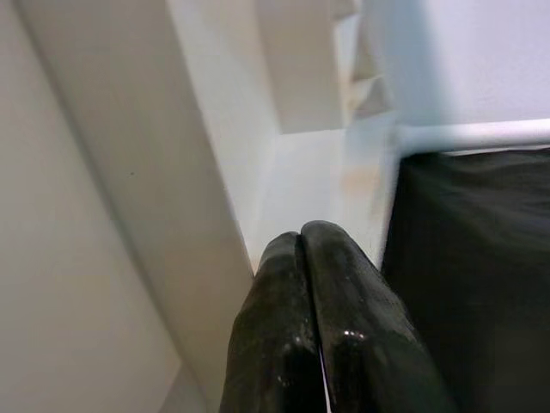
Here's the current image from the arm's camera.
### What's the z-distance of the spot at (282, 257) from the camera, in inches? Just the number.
2.7

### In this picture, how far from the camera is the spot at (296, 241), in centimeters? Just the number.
7.8

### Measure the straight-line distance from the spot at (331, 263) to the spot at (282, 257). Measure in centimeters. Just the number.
1.1

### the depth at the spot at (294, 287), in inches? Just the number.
2.6

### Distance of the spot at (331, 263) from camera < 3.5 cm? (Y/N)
N

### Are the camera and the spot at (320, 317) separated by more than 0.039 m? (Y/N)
Y

